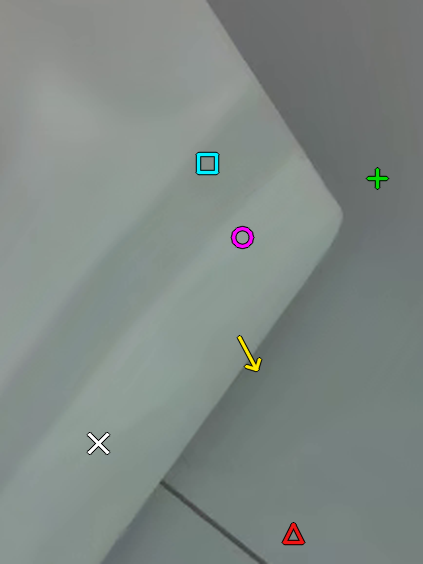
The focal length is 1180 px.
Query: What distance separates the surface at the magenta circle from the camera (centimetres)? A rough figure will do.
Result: around 62 centimeters
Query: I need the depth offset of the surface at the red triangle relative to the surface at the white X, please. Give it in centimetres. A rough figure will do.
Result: around 10 centimeters
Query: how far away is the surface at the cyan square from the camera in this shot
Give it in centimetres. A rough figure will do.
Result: around 54 centimeters
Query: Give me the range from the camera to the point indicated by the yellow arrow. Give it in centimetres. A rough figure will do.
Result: around 75 centimeters
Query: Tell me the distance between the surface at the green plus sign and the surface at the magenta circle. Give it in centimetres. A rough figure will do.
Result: around 16 centimeters
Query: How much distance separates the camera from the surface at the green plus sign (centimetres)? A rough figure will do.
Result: around 75 centimeters
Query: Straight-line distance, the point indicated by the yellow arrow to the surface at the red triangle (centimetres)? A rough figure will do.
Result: around 11 centimeters
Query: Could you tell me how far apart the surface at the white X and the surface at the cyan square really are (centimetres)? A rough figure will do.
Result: around 17 centimeters
